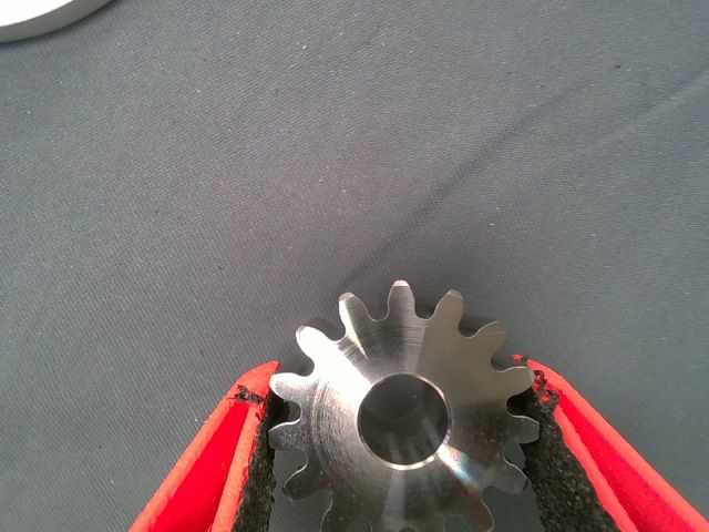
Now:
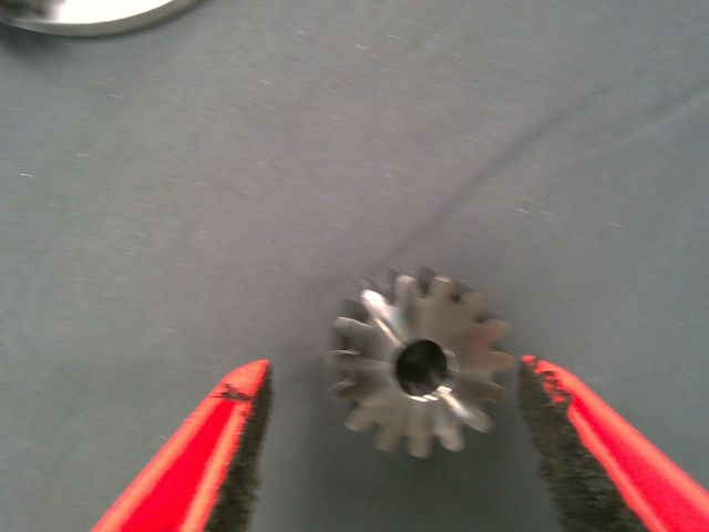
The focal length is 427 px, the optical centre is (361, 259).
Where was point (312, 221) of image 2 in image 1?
[260, 244]
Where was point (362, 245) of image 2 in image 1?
[316, 268]
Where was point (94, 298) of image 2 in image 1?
[25, 338]
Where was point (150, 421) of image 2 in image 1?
[96, 464]
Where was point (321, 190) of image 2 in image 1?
[268, 210]
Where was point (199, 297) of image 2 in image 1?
[141, 332]
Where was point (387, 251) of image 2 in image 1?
[343, 273]
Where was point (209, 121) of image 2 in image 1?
[139, 138]
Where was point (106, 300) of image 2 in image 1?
[39, 340]
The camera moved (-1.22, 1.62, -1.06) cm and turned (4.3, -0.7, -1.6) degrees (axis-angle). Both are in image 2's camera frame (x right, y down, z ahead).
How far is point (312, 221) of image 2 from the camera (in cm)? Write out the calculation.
In image 1: (260, 244)
Lens distortion: small
Corrected for the turn = (260, 244) rotated by (-4.3, 0.7, 1.6) degrees = (266, 273)
Disparity in y = 273 - 221 = 52 px
Pixels from centre = 273 - 259 = 14 px
Depth = (focal length * move down - pixels from centre * move ahead) / disparity = (427 * 1.62 - 14 * (-1.06)) / 52 = (691.74 - (-14.84)) / 52 = 706.58 / 52 = 13.6 cm
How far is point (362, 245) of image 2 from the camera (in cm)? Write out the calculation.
In image 1: (316, 268)
Lens distortion: small
Corrected for the turn = (316, 268) rotated by (-4.3, 0.7, 1.6) degrees = (320, 299)
Disparity in y = 299 - 245 = 54 px
Pixels from centre = 299 - 259 = 40 px
Depth = (focal length * move down - pixels from centre * move ahead) / disparity = (427 * 1.62 - 40 * (-1.06)) / 54 = (691.74 - (-42.4)) / 54 = 734.14 / 54 = 13.6 cm
